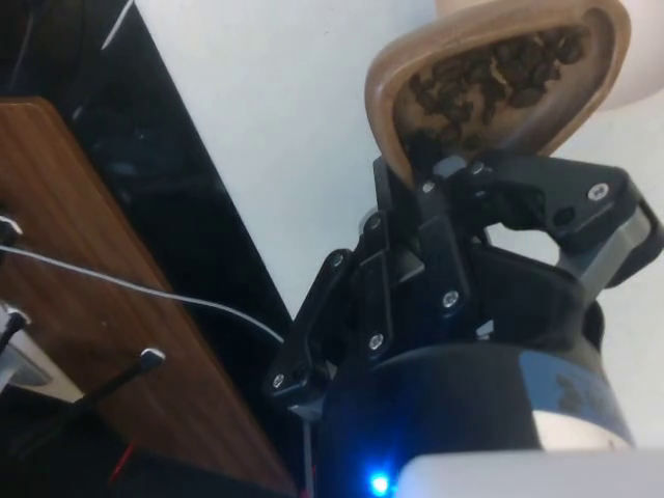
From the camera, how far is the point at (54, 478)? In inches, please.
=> 49.0 in or so.
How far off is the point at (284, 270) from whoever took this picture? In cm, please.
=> Roughly 57.1 cm.
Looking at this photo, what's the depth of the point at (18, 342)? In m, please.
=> I'd say 1.127 m.
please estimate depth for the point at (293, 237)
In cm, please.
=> It's roughly 53.1 cm from the lens.
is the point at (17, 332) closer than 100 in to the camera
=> Yes
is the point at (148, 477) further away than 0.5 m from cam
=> Yes
